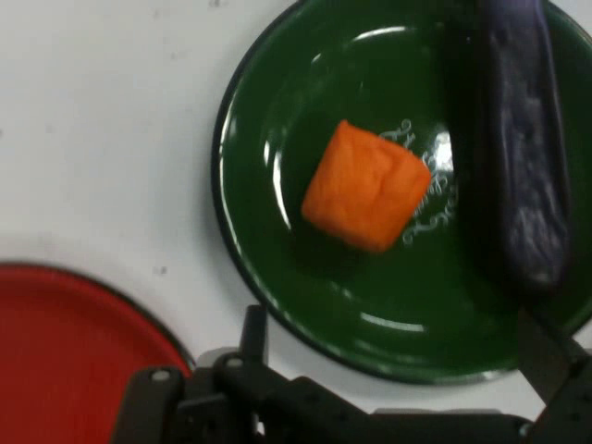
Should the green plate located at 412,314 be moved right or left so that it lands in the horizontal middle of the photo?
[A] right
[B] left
B

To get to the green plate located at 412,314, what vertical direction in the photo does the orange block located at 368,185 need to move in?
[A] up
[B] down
B

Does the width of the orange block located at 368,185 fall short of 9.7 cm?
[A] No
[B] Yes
B

